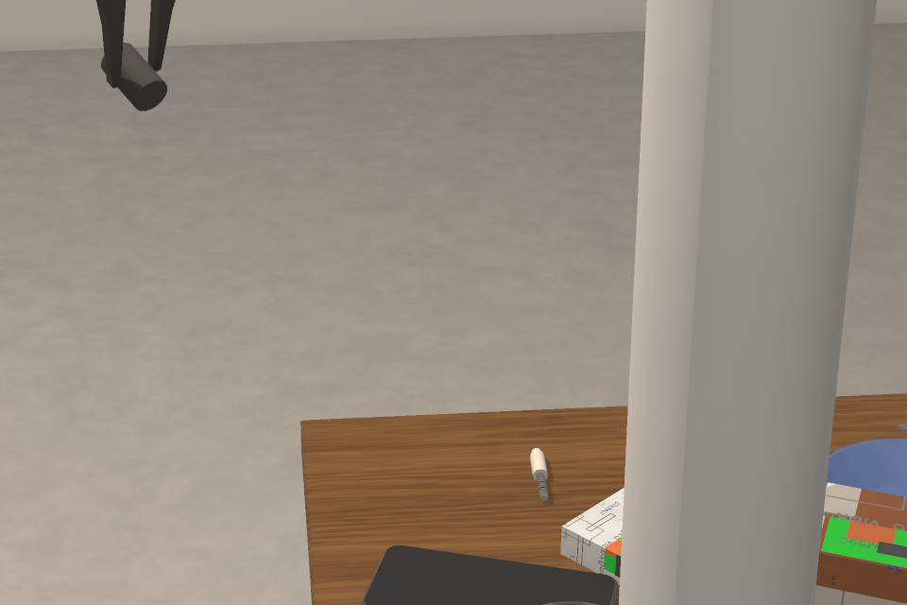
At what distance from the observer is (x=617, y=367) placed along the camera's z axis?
8.990 ft

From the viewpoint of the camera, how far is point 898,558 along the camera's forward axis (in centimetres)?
78.3

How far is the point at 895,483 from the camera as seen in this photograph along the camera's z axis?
124.1cm

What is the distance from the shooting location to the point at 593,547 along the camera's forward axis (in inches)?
44.73

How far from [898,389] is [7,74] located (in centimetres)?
226.0

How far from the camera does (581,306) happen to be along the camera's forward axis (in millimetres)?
2933

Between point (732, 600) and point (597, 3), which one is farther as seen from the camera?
point (597, 3)

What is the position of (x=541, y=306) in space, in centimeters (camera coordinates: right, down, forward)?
(15.1, 0.7, 293.1)

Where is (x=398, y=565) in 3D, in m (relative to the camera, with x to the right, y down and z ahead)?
(-0.037, 0.174, 1.133)

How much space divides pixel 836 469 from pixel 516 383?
1.47 metres

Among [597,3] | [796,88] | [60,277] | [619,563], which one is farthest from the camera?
[597,3]

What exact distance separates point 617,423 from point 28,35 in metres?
3.11

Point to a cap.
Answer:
[139, 80]

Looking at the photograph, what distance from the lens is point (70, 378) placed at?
105.50 inches

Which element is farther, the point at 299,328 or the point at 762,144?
the point at 299,328

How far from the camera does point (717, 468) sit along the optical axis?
0.49m

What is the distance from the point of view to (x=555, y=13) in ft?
14.08

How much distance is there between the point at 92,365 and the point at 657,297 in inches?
91.63
